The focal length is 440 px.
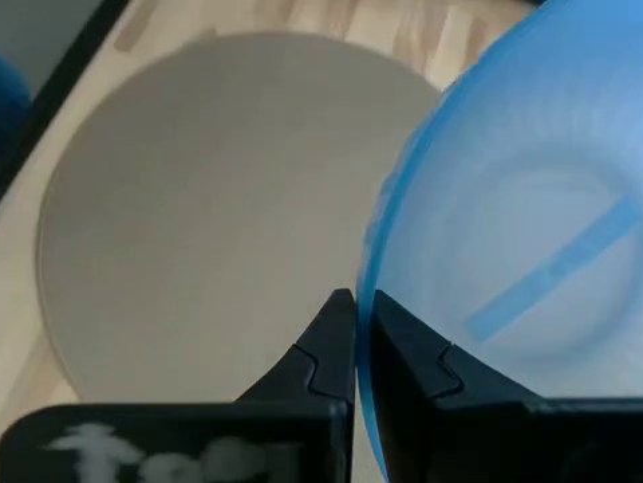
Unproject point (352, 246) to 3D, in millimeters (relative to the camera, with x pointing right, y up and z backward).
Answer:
(25, -4, -344)

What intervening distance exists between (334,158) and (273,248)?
9.4 cm

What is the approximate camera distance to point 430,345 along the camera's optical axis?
2.92 inches

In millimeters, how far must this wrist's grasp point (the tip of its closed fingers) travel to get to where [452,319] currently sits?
46

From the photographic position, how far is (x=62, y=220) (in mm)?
312

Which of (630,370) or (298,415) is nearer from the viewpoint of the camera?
(298,415)

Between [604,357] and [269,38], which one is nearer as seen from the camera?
[604,357]

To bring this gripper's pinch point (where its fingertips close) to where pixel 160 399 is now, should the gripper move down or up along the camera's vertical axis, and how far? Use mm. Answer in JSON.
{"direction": "down", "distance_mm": 86}

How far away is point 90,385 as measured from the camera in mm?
283

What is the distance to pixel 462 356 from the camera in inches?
2.77

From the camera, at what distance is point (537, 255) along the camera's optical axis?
0.477ft

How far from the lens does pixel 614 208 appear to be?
146 millimetres

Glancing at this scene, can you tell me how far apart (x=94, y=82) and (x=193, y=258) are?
0.558 ft

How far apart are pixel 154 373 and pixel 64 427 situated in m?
0.283

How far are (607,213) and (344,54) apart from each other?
0.312m

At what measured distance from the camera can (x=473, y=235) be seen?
139mm

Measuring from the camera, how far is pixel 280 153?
0.358 metres

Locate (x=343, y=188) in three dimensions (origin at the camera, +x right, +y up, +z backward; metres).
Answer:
(0.018, 0.044, -0.358)

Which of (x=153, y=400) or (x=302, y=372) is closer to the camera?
(x=302, y=372)

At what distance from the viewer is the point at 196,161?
342 mm

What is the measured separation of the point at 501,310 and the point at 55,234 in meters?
0.298

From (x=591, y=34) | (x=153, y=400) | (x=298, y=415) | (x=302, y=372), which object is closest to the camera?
(x=298, y=415)

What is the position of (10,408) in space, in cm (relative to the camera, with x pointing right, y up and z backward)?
(-19.5, -10.5, -27.3)

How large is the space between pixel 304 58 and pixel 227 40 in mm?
70

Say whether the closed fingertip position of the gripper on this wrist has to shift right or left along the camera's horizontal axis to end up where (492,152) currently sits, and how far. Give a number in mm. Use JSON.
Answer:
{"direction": "right", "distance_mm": 39}

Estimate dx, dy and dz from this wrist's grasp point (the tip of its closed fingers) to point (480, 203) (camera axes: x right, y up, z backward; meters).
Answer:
(0.038, 0.030, -0.027)

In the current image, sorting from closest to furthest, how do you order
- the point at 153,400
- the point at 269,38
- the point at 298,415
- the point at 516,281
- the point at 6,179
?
the point at 298,415 → the point at 516,281 → the point at 153,400 → the point at 6,179 → the point at 269,38
